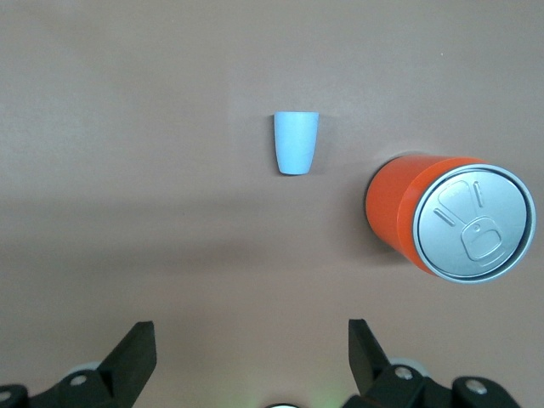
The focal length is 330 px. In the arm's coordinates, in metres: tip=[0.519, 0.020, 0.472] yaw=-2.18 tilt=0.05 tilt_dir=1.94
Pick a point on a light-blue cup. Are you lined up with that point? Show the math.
Light-blue cup: at (295, 127)
Spot straight below the gripper: (272, 198)
Gap right in the image ≈ 0.041 m
Gap up in the image ≈ 0.126 m
Image right, in the arm's axes = (cos(yaw), sin(yaw)) = (cos(-2.18), sin(-2.18)) = (-0.572, -0.820)
Image up, in the arm's axes = (-sin(yaw), cos(yaw)) = (0.820, -0.572)
Move = gap right × image right + gap up × image up = 0.041 × (-0.572, -0.820) + 0.126 × (0.820, -0.572) = (0.080, -0.106) m
Goal = tip + move = (0.519, 0.020) + (0.080, -0.106) = (0.599, -0.086) m
Length of the move = √(0.080² + (-0.106)²) = 0.133 m
Lined up (within 0.02 m)? 0.133 ≥ 0.02, so no
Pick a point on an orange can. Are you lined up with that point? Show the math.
Orange can: at (457, 216)
Spot straight below the gripper: (272, 198)
Gap right in the image ≈ 0.251 m
Gap up in the image ≈ -0.002 m
Image right, in the arm's axes = (cos(yaw), sin(yaw)) = (cos(-2.18), sin(-2.18)) = (-0.572, -0.820)
Image up, in the arm's axes = (-sin(yaw), cos(yaw)) = (0.820, -0.572)
Move = gap right × image right + gap up × image up = 0.251 × (-0.572, -0.820) + (-0.002) × (0.820, -0.572) = (-0.145, -0.205) m
Goal = tip + move = (0.519, 0.020) + (-0.145, -0.205) = (0.374, -0.185) m
Length of the move = √((-0.145)² + (-0.205)²) = 0.251 m
Lined up (within 0.02 m)? 0.251 ≥ 0.02, so no
